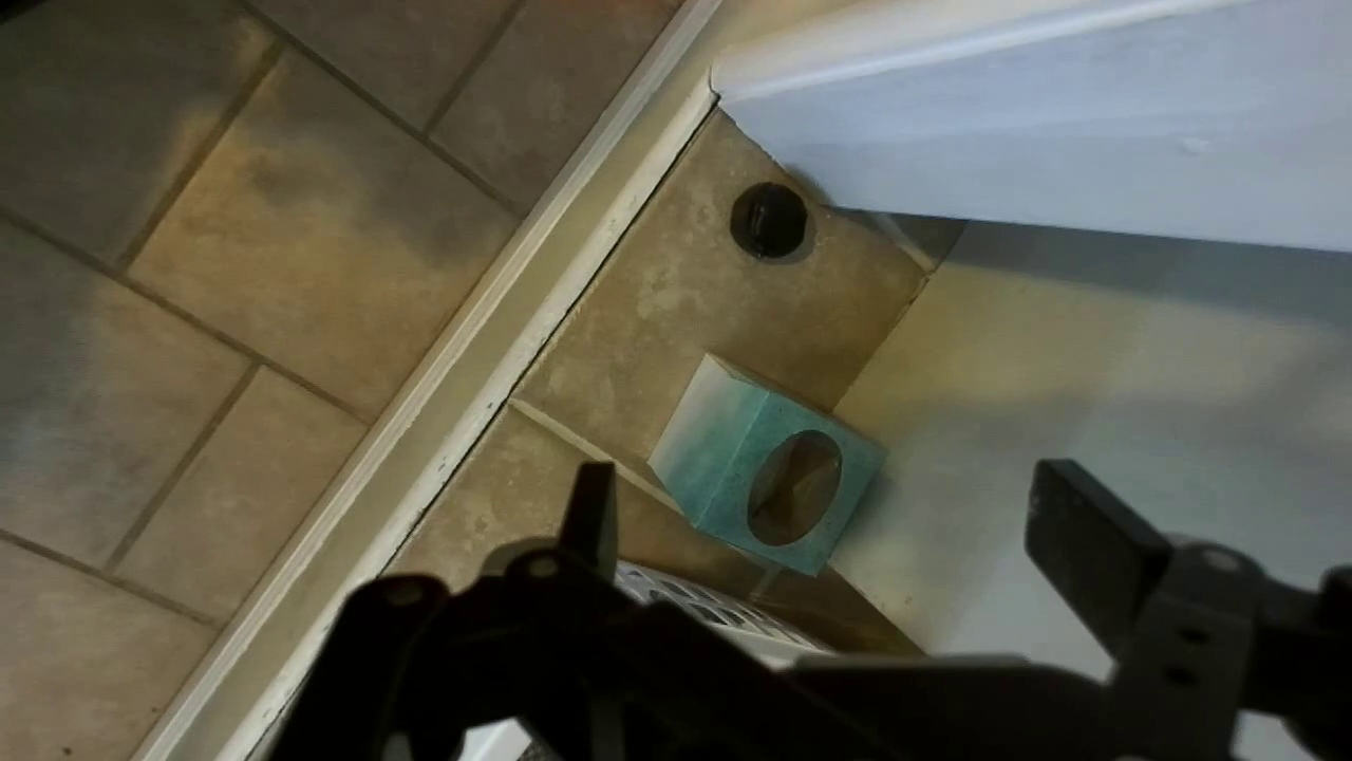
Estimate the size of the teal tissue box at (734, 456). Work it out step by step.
Real size ≈ 16.1 cm
Edges: (670, 421), (848, 518)
Size in the image = √((848 − 670)² + (518 − 421)²) = 203 px
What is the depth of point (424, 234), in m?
0.896
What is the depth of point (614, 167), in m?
0.693
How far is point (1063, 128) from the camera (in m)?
0.325
